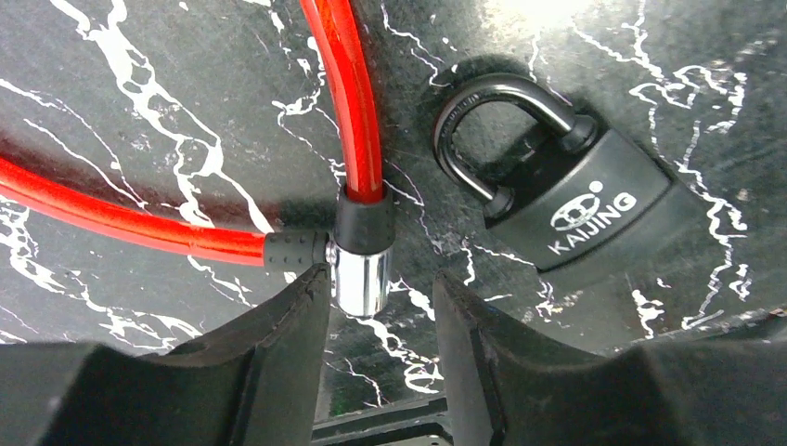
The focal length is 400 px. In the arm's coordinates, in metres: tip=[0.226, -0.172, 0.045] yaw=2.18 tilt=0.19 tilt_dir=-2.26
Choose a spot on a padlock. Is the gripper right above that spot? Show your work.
Padlock: at (599, 208)
Going straight down, the gripper lands at: (381, 261)
Offset right in the picture: about 0.071 m
Offset up in the picture: about 0.031 m
Picture right, in the arm's axes = (cos(yaw), sin(yaw)) = (cos(2.18), sin(2.18)) = (-0.572, 0.820)
Picture up, in the arm's axes = (-sin(yaw), cos(yaw)) = (-0.820, -0.572)
Move = offset right * picture right + offset up * picture up = 0.071 * (-0.572, 0.820) + 0.031 * (-0.820, -0.572) = (-0.066, 0.040) m
Target = tip + move = (0.226, -0.172) + (-0.066, 0.040) = (0.160, -0.132) m
Distance to move = sqrt((-0.066)^2 + 0.040^2) = 0.077 m
Lined up (within 0.02 m)? 0.077 >= 0.02, so no
